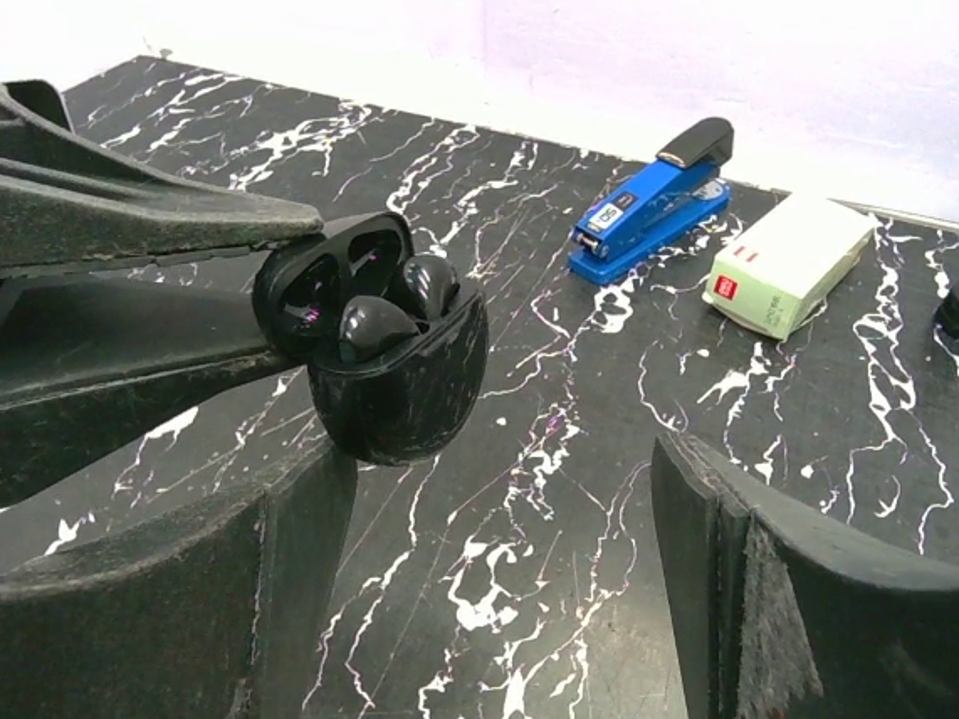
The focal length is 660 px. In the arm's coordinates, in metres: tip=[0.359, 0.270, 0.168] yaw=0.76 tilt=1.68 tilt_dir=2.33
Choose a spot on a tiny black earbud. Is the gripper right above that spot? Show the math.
Tiny black earbud: at (375, 325)
Spot straight below the gripper: (518, 691)
Error right in the picture ≈ -0.023 m
Error up in the picture ≈ -0.001 m
Picture right, in the arm's axes = (cos(yaw), sin(yaw)) = (cos(0.76), sin(0.76)) = (0.725, 0.689)
Picture up, in the arm's axes = (-sin(yaw), cos(yaw)) = (-0.689, 0.725)
Move = error right * picture right + error up * picture up = -0.023 * (0.725, 0.689) + (-0.001) * (-0.689, 0.725) = (-0.016, -0.017) m
Goal = tip + move = (0.359, 0.270) + (-0.016, -0.017) = (0.343, 0.253) m
Length of the move = sqrt((-0.016)^2 + (-0.017)^2) = 0.023 m
Lined up (within 0.02 m)? 0.023 >= 0.02, so no
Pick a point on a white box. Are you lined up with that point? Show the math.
White box: at (781, 266)
Spot straight below the gripper: (518, 691)
Error right in the picture ≈ 0.153 m
Error up in the picture ≈ 0.215 m
Picture right, in the arm's axes = (cos(yaw), sin(yaw)) = (cos(0.76), sin(0.76)) = (0.725, 0.689)
Picture up, in the arm's axes = (-sin(yaw), cos(yaw)) = (-0.689, 0.725)
Move = error right * picture right + error up * picture up = 0.153 * (0.725, 0.689) + 0.215 * (-0.689, 0.725) = (-0.037, 0.261) m
Goal = tip + move = (0.359, 0.270) + (-0.037, 0.261) = (0.322, 0.531) m
Length of the move = sqrt((-0.037)^2 + 0.261^2) = 0.264 m
Lined up (within 0.02 m)? 0.264 >= 0.02, so no
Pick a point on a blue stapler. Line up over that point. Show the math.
Blue stapler: at (677, 190)
Spot straight below the gripper: (518, 691)
Error right in the picture ≈ 0.108 m
Error up in the picture ≈ 0.302 m
Picture right, in the arm's axes = (cos(yaw), sin(yaw)) = (cos(0.76), sin(0.76)) = (0.725, 0.689)
Picture up, in the arm's axes = (-sin(yaw), cos(yaw)) = (-0.689, 0.725)
Move = error right * picture right + error up * picture up = 0.108 * (0.725, 0.689) + 0.302 * (-0.689, 0.725) = (-0.130, 0.293) m
Goal = tip + move = (0.359, 0.270) + (-0.130, 0.293) = (0.229, 0.563) m
Length of the move = sqrt((-0.130)^2 + 0.293^2) = 0.321 m
Lined up to begin with (within 0.02 m)? 0.321 >= 0.02, so no
